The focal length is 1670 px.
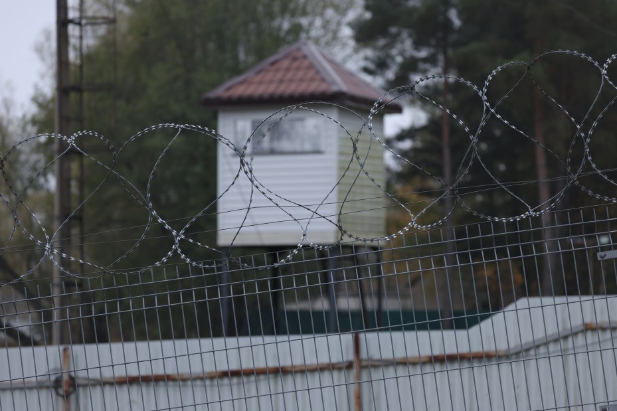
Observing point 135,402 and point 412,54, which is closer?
point 135,402

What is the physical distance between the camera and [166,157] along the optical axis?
4679 centimetres

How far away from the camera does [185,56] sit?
50.1 m

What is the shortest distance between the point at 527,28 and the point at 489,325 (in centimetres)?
2972

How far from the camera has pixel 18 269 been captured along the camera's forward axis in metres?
50.9

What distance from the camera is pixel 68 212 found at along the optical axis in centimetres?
2968

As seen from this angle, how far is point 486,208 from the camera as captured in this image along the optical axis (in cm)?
5021

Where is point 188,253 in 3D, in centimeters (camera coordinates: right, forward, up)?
(-326, 4525, -131)

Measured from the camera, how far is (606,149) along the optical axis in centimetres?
4330

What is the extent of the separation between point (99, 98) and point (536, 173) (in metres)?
13.1

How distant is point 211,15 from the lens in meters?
49.6

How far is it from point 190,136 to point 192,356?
32916 mm

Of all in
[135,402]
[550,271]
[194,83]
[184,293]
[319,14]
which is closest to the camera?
[550,271]

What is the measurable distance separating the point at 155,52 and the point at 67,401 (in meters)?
38.5

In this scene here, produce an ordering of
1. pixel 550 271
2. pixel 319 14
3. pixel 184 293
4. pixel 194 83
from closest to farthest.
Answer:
pixel 550 271 < pixel 184 293 < pixel 194 83 < pixel 319 14

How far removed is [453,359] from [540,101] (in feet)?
99.3

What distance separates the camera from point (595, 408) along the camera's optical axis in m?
10.0

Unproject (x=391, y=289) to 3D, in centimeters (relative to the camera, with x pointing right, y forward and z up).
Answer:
(246, 4943, -248)

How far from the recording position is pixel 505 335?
13497mm

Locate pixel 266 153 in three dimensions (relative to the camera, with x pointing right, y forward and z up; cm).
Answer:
(-76, 3017, 95)

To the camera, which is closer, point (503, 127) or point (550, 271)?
point (550, 271)

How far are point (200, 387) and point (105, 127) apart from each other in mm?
34882
